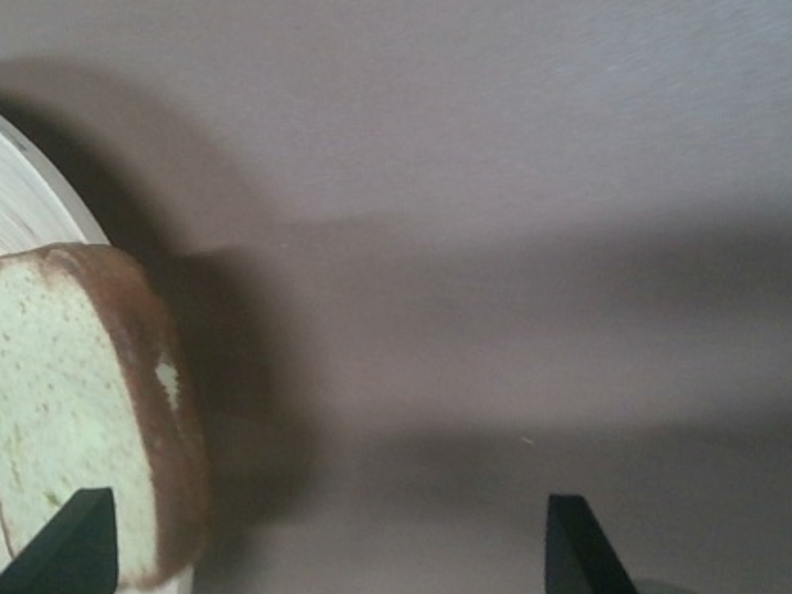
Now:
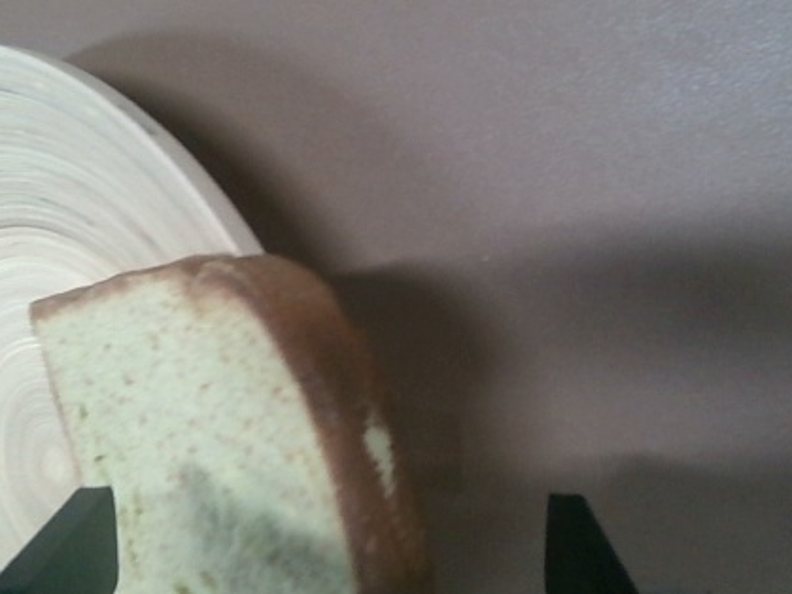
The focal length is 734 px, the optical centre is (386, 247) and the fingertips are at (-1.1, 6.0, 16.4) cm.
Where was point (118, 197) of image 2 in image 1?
[2, 194]
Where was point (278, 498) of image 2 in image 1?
[103, 415]
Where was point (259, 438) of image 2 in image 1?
[90, 373]
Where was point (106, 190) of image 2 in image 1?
out of view
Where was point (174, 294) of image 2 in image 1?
[33, 272]
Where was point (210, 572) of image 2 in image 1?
[67, 476]
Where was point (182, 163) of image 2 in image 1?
[45, 172]
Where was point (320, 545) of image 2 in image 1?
[127, 445]
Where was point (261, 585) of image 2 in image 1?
[97, 479]
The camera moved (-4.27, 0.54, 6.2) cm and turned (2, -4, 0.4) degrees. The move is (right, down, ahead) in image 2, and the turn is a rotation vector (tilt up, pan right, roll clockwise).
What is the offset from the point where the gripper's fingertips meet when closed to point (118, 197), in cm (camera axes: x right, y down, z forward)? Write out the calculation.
Match in image 1: (2, 194)
Lens distortion: small
Corrected for the turn = (2, 194) rotated by (-2, 4, -0.4) degrees = (65, 223)
Disparity in x = 65 - 118 = -53 px
Pixels from centre = 65 - 386 = -321 px
Depth = (focal length × move right - pixels from centre × move ahead) / disparity = (734 × (-4.27) - (-321) × 6.2) / (-53) = (-3134.18 - (-1990.2)) / (-53) = -1143.98 / (-53) = 21.6 cm
Right of the camera = (x - centre x) × depth / focal length = (118 - 386) × 21.6 / 734 = -7.9 cm
Down from the camera = (y - centre y) × depth / focal length = (197 - 247) × 21.6 / 734 = -1.5 cm
From the fingertips = (right, down, depth) - fingertips = (-7.9, -1.5, 21.6) - (-1.1, 6.0, 16.4) = (-6.8, -7.5, 5.2) cm
Would the fingertips close on that exact spot? no
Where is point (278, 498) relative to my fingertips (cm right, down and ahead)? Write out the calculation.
Match in image 1: (103, 415)
Lens distortion: small
Corrected for the turn = (103, 415) rotated by (-2, 4, -0.4) degrees = (160, 440)
Disparity in x = 160 - 278 = -118 px
Pixels from centre = 160 - 386 = -226 px
Depth = (focal length × move right - pixels from centre × move ahead) / disparity = (734 × (-4.27) - (-226) × 6.2) / (-118) = (-3134.18 - (-1401.2)) / (-118) = -1732.98 / (-118) = 14.7 cm
Right of the camera = (x - centre x) × depth / focal length = (278 - 386) × 14.7 / 734 = -2.2 cm
Down from the camera = (y - centre y) × depth / focal length = (498 - 247) × 14.7 / 734 = 5.0 cm
From the fingertips = (right, down, depth) - fingertips = (-2.2, 5.0, 14.7) - (-1.1, 6.0, 16.4) = (-1.1, -1.0, -1.7) cm
Would the fingertips close on that exact spot? maybe
